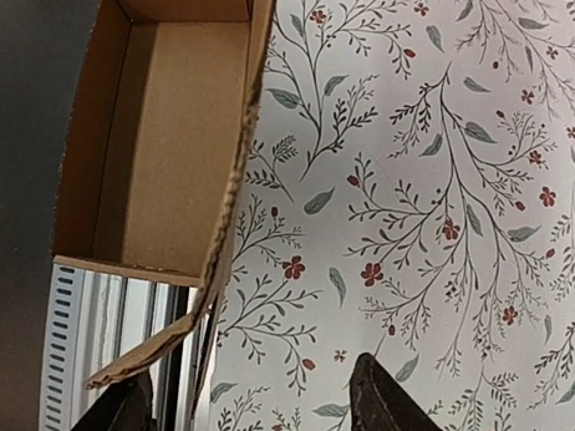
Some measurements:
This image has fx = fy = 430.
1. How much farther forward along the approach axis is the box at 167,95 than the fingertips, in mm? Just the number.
204
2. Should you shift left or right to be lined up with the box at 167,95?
left
